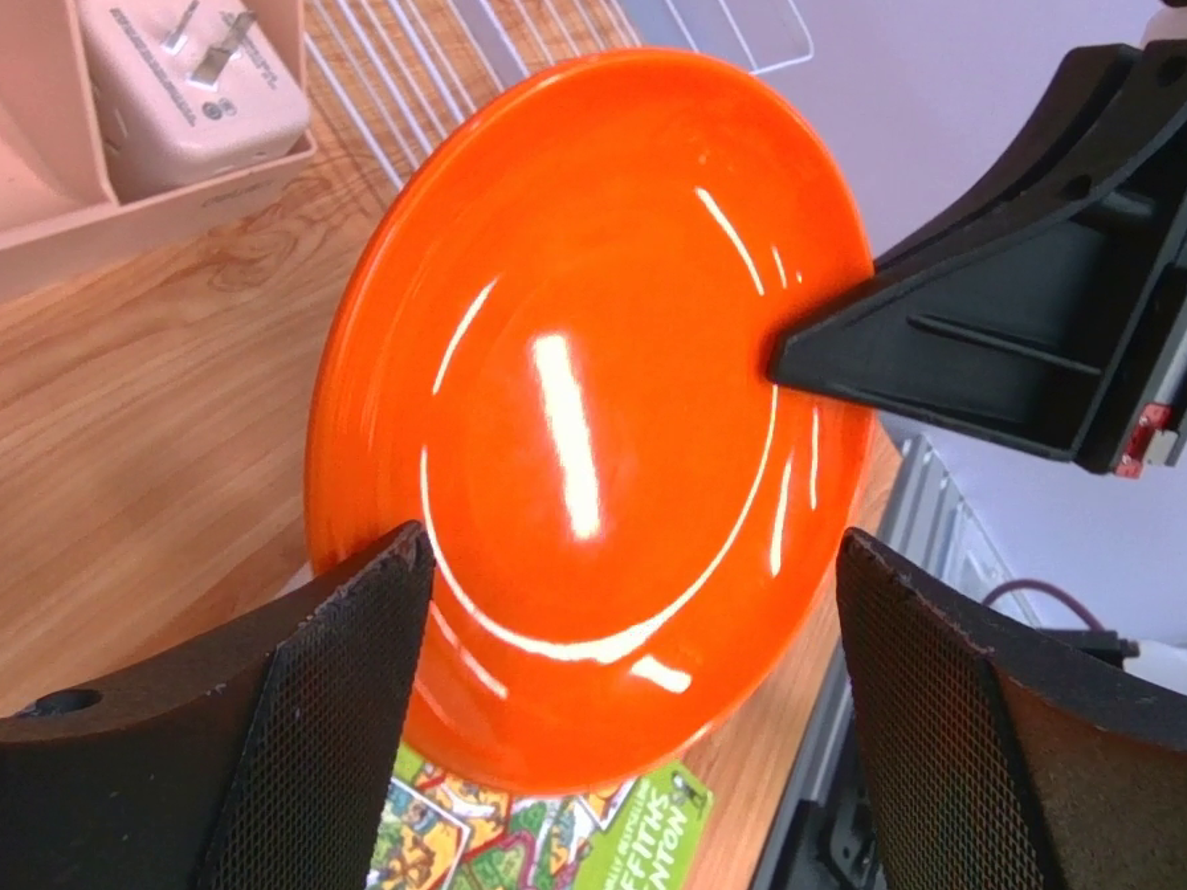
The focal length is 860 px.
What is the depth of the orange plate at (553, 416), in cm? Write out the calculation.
Real size ≈ 14.1 cm
Opposite edges: (460, 774), (723, 64)
Size in the image = √((723 - 460)² + (774 - 64)²) = 757 px
Distance from the camera = focal length · real size / size in the image = 860 · 14.1 / 757 = 16.0 cm
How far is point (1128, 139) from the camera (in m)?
0.189
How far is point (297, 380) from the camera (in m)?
0.326
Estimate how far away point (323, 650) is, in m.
0.099
